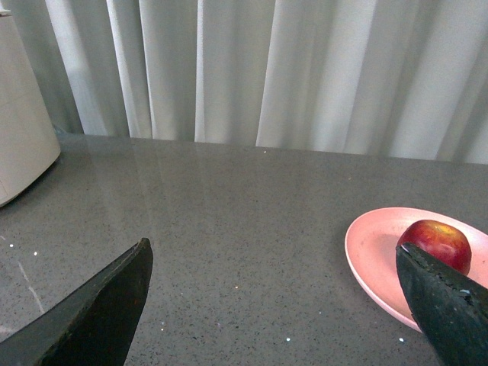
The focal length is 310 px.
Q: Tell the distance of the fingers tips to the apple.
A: 34.0 cm
